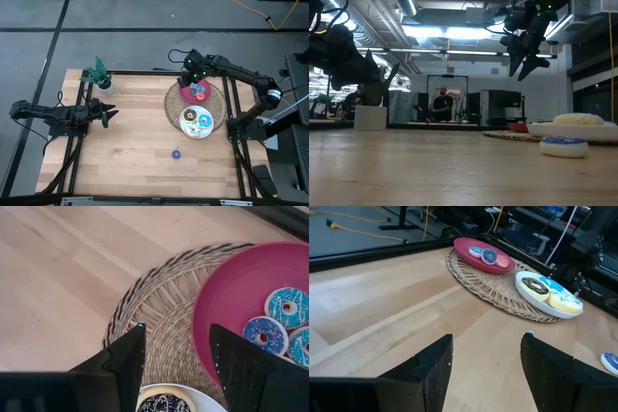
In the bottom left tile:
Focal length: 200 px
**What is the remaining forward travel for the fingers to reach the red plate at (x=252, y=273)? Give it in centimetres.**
14.3 centimetres

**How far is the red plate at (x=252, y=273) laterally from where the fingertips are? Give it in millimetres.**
Right by 103 millimetres

